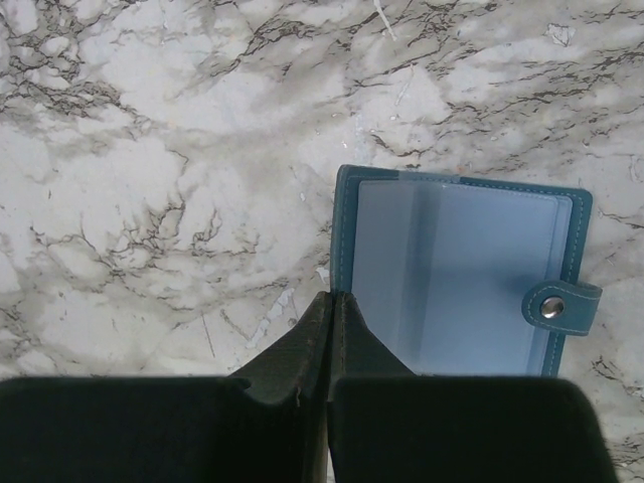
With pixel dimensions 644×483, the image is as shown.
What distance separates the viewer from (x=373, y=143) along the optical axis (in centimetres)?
21.9

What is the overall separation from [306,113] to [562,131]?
125 mm

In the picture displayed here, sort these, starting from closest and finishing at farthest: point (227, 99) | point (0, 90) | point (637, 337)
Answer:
1. point (637, 337)
2. point (227, 99)
3. point (0, 90)

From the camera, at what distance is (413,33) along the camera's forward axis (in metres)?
0.202

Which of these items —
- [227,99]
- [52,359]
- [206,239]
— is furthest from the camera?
[52,359]

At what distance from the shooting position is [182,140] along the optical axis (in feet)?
0.880

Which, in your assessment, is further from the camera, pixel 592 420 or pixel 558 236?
pixel 558 236

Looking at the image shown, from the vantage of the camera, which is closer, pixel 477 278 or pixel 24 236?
pixel 477 278

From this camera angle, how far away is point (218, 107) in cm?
25.4

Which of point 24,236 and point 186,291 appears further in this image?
point 24,236

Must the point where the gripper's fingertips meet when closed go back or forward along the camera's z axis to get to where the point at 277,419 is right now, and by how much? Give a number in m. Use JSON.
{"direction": "back", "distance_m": 0.103}

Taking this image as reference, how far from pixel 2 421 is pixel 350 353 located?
0.064 metres

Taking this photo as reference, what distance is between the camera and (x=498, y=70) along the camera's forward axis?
0.189 m

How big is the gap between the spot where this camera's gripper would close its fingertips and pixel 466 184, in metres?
0.096

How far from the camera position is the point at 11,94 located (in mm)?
322

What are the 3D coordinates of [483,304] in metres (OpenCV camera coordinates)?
(0.079, 0.031, 0.207)

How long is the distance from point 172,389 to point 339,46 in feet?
0.703

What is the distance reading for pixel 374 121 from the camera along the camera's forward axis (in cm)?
21.7

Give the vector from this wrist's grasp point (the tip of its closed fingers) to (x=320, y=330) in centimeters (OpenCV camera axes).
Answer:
(-0.5, 0.1, -4.3)

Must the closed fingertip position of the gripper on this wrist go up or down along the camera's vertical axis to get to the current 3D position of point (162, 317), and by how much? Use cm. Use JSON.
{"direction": "down", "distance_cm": 3.1}

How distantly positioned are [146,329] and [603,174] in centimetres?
29.2

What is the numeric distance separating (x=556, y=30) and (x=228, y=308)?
0.751 ft

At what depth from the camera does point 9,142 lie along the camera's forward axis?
1.094 ft

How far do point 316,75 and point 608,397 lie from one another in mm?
214

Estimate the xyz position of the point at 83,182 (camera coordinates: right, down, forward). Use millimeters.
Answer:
(-162, -40, 310)

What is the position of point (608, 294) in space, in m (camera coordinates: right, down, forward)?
(0.130, 0.024, 0.186)

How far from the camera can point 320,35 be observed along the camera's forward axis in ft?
0.724
